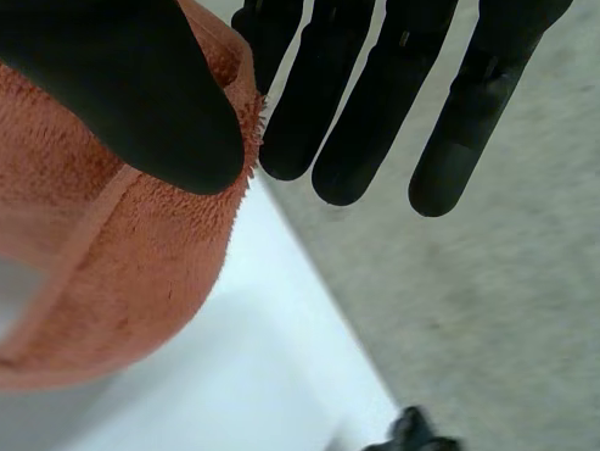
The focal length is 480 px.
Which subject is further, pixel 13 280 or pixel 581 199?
pixel 581 199

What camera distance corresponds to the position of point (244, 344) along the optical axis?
46.8 cm

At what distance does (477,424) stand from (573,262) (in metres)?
0.245

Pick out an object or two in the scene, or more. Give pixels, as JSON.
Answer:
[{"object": "towel", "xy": [78, 234]}]

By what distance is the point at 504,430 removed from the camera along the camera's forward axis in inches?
24.80

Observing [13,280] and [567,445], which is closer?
[13,280]

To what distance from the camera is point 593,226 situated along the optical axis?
562 mm

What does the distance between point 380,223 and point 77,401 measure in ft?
1.486

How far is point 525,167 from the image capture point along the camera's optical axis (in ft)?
1.907

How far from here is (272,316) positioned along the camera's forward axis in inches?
21.08

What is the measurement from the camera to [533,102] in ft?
1.867

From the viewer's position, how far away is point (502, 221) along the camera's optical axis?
599 millimetres

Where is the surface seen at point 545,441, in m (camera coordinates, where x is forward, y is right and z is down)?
(0.613, 0.307, 0.270)

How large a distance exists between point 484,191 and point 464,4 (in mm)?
229

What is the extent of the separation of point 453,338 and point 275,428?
30.3 cm

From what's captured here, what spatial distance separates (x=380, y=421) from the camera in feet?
2.018

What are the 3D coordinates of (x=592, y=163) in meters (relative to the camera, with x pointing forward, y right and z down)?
(0.555, 0.332, -0.070)

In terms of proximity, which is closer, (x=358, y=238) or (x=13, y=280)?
(x=13, y=280)
